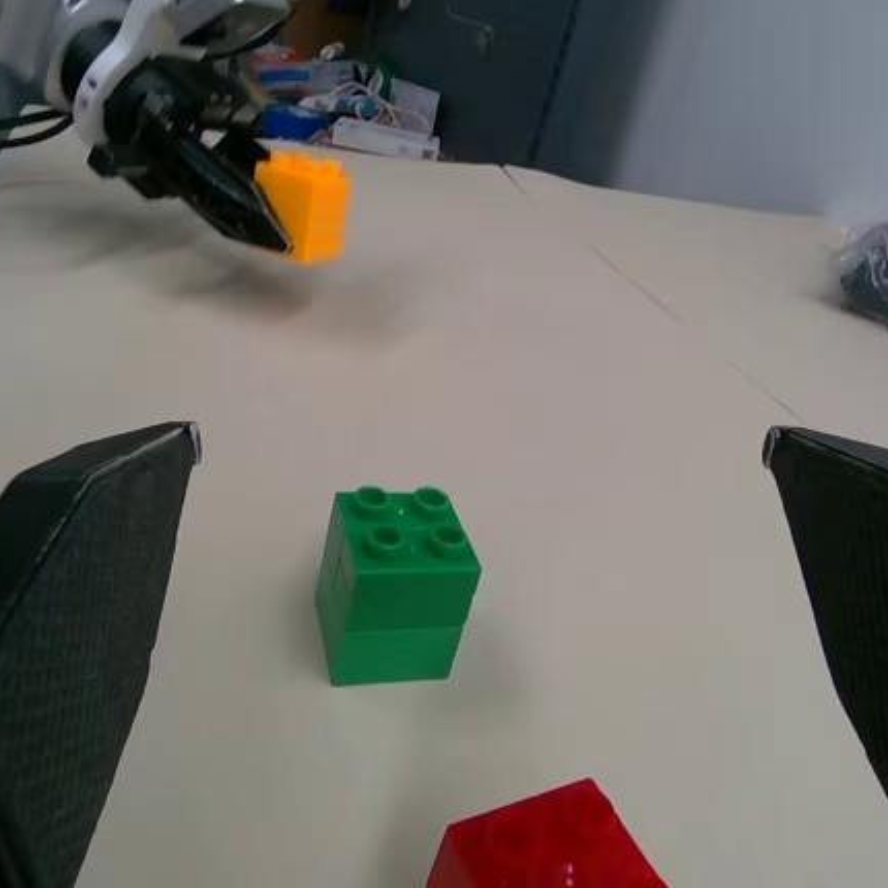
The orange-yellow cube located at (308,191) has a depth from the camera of 34 cm.
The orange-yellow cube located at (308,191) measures 3 cm across.
